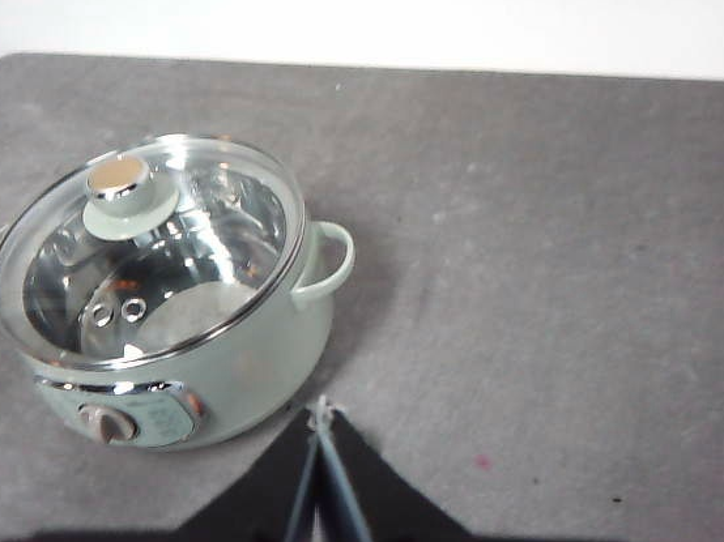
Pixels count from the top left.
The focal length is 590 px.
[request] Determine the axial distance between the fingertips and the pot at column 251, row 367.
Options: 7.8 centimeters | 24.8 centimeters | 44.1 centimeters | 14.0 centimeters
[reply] 24.8 centimeters
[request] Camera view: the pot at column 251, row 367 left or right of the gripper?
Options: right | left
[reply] left
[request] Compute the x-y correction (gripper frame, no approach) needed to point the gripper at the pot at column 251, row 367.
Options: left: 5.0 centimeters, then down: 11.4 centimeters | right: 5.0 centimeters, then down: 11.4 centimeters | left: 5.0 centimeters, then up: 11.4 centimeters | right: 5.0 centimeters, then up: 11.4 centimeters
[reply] left: 5.0 centimeters, then down: 11.4 centimeters
